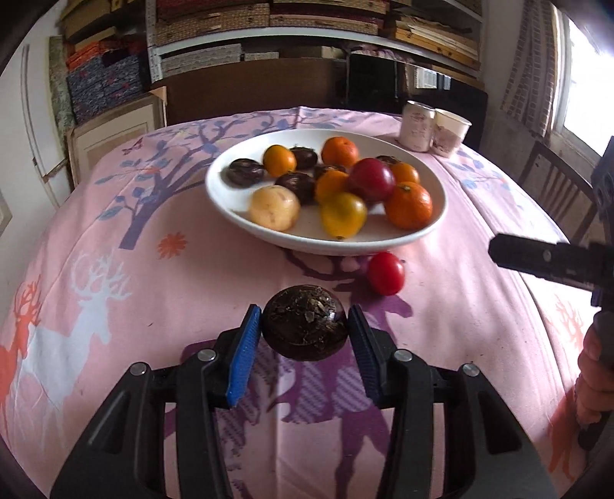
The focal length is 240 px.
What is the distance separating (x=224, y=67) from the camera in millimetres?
787

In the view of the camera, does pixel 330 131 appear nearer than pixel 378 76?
Yes

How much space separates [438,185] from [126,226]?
1.160 feet

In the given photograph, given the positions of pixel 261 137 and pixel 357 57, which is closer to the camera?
pixel 261 137

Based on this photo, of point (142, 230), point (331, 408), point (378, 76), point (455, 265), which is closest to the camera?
point (331, 408)

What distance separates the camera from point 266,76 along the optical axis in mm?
852

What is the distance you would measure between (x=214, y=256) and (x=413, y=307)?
16.4 cm

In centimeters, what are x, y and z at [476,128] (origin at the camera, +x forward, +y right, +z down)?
(103.1, 108.6, -77.8)

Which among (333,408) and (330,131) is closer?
(333,408)

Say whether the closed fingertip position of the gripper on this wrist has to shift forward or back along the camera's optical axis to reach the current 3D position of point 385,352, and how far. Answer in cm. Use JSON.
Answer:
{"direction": "back", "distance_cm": 5.1}

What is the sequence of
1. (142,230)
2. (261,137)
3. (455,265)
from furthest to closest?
(261,137) → (142,230) → (455,265)

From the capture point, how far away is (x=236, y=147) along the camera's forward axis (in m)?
0.27

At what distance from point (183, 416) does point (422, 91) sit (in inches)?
54.75

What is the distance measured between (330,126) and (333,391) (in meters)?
0.45

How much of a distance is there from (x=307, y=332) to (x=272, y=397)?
2.10 inches

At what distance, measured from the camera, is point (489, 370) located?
118mm

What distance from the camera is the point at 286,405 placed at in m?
0.11

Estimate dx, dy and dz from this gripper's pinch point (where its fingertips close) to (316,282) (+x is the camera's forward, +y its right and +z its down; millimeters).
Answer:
(44, 10, -12)

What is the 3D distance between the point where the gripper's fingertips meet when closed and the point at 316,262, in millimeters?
64

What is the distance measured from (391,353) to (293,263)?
119 mm

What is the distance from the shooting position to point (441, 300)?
165mm

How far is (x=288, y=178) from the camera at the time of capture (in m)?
0.22

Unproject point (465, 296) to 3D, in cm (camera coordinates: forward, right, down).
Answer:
(16.6, 13.8, 3.8)

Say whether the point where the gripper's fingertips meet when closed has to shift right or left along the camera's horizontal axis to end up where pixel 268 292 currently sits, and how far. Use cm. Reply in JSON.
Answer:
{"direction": "left", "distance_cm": 2.5}

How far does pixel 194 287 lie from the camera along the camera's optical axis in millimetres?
167

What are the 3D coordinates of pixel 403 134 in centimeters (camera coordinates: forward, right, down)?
(36.9, 18.5, -21.9)

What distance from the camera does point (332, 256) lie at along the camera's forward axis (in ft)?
0.63
